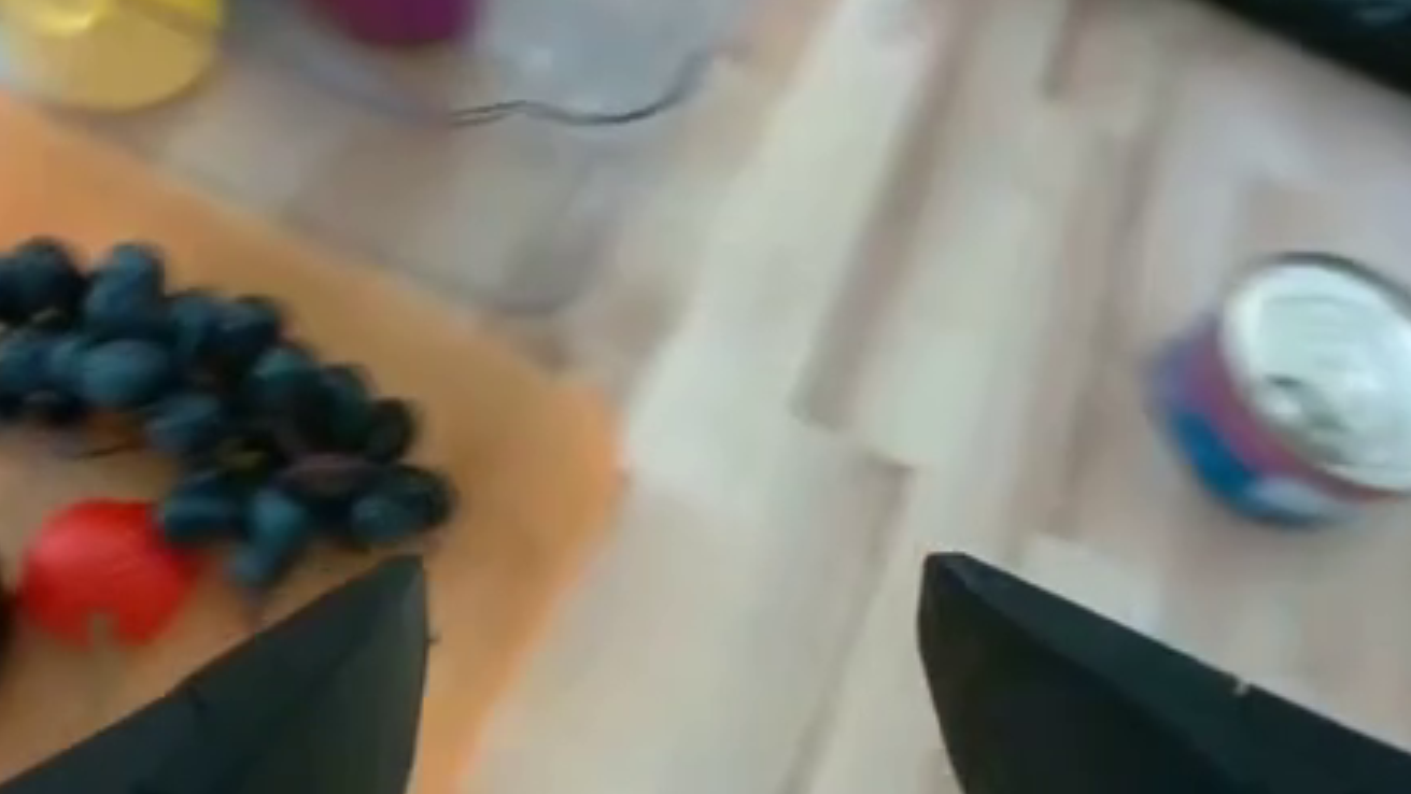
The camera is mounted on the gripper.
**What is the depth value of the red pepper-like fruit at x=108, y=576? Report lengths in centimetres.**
around 25.0 cm

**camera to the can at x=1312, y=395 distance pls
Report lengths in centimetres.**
around 32.1 cm

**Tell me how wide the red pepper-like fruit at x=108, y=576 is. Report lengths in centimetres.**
around 3.8 cm

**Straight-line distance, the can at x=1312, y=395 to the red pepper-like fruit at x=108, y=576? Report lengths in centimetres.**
around 34.9 cm

